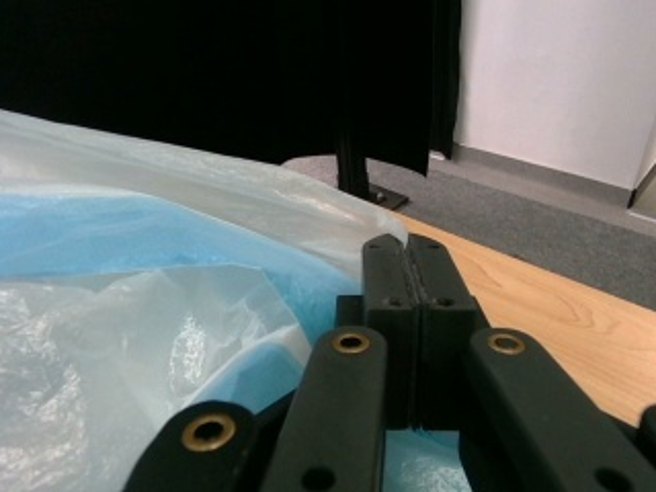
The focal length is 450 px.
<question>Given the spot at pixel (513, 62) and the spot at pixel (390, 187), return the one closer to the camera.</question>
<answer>Comparing the spot at pixel (513, 62) and the spot at pixel (390, 187), the smaller distance from the camera belongs to the spot at pixel (513, 62).</answer>
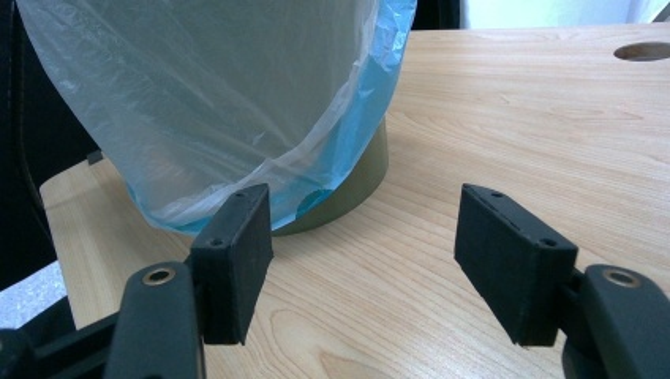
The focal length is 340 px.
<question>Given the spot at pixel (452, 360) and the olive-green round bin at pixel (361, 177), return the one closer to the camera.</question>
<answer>Comparing the spot at pixel (452, 360) and the olive-green round bin at pixel (361, 177), the smaller distance from the camera belongs to the spot at pixel (452, 360).</answer>
